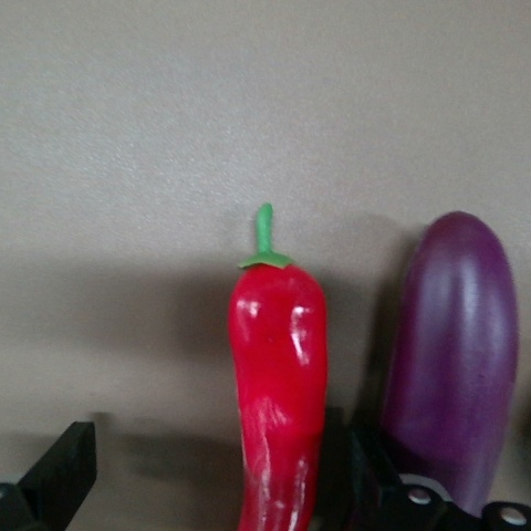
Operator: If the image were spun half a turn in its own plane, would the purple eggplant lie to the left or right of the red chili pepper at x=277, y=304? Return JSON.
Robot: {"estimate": "left"}
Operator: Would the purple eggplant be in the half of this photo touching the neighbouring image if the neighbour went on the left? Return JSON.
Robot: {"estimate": "no"}
